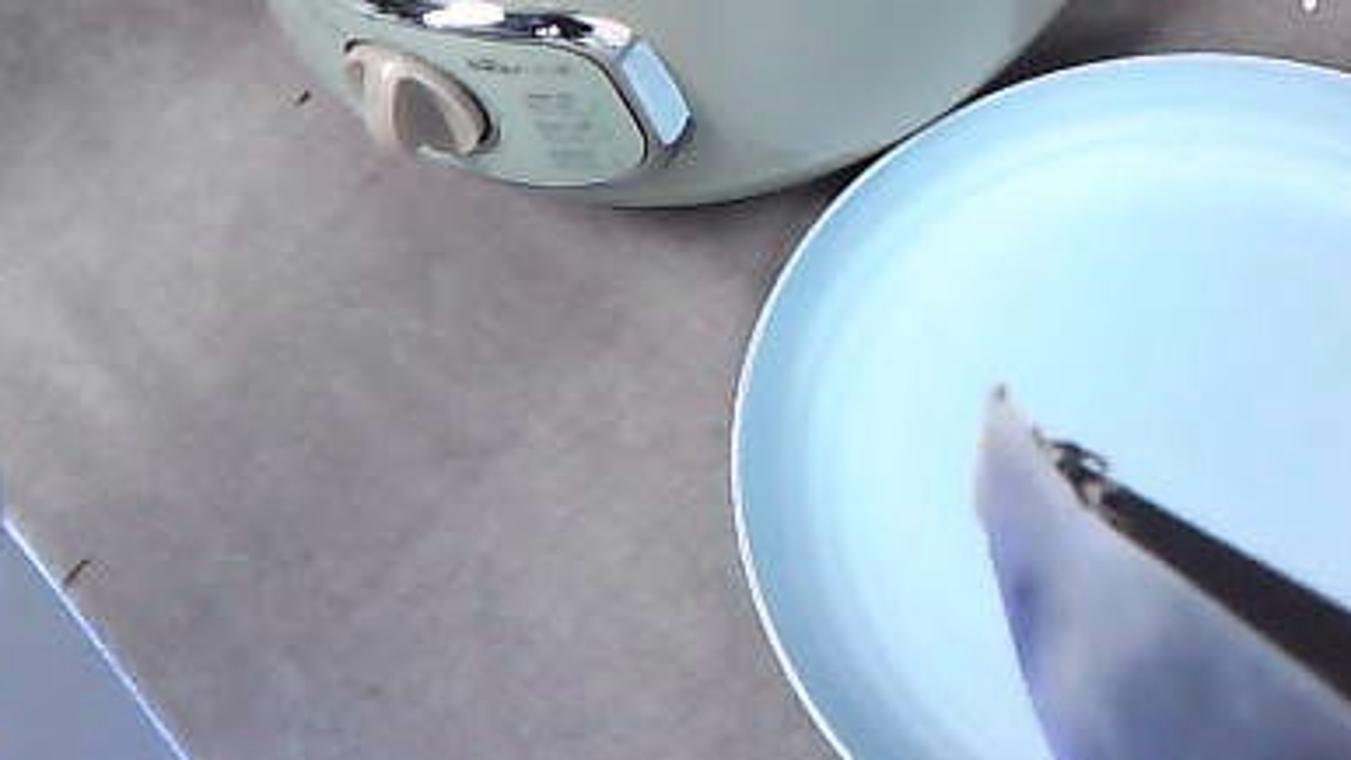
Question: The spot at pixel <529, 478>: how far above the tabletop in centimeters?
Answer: Its height is 0.0 centimetres.

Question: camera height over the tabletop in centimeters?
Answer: The camera is at 38.4 centimetres.

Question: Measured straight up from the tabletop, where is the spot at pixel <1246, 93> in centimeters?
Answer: It's 2.0 centimetres up.

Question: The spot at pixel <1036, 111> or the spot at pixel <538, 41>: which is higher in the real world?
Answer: The spot at pixel <538, 41> is higher.

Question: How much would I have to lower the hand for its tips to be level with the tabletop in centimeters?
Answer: The drop is 26.2 centimetres.

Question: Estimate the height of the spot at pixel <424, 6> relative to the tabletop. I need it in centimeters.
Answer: Its height is 11.5 centimetres.

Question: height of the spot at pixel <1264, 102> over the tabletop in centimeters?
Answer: Its height is 1.9 centimetres.

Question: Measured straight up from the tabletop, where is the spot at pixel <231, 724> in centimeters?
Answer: It's 0.0 centimetres up.

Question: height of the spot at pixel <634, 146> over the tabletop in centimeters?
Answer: It's 7.2 centimetres up.

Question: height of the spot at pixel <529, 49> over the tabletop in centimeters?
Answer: Its height is 10.7 centimetres.

